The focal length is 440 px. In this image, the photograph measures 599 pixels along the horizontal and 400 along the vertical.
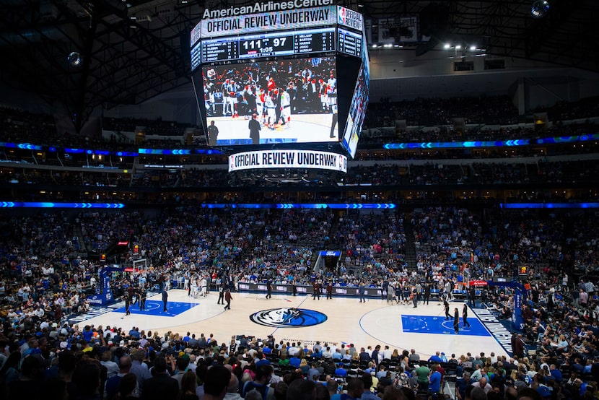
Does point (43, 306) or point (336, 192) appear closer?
point (43, 306)

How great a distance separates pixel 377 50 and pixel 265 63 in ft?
85.1

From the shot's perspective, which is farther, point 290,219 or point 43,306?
point 290,219

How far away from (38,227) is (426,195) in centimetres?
3947

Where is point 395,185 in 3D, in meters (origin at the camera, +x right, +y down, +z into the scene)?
(9.90, -1.46, 45.75)

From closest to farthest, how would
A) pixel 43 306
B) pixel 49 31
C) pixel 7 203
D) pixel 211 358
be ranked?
1. pixel 211 358
2. pixel 43 306
3. pixel 49 31
4. pixel 7 203

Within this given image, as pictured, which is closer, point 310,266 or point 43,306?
point 43,306

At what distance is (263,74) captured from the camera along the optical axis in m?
25.3

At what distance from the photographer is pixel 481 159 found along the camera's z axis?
47469 millimetres

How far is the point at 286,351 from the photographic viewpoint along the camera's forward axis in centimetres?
1517

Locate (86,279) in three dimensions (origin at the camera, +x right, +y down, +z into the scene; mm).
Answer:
(-15924, 5901, 33000)

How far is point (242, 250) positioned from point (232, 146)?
16427mm

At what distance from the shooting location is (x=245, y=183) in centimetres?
4956

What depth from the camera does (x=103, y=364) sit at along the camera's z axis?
7656 millimetres

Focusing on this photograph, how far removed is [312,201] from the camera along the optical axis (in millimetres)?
46812

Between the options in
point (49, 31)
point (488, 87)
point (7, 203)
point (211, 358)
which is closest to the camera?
point (211, 358)

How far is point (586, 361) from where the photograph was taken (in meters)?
13.7

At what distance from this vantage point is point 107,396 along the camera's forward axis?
5.78 metres

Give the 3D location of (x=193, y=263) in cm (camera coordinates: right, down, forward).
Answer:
(-928, 551, 3853)

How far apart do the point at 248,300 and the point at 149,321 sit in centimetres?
784

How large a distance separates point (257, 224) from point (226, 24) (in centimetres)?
2426

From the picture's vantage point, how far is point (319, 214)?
46406 mm

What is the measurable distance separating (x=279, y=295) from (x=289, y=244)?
9.37 m
